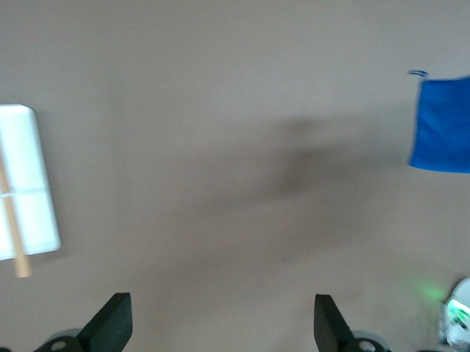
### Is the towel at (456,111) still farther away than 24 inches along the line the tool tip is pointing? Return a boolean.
False

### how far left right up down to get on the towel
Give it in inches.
Right 12.2 inches / up 6.1 inches.

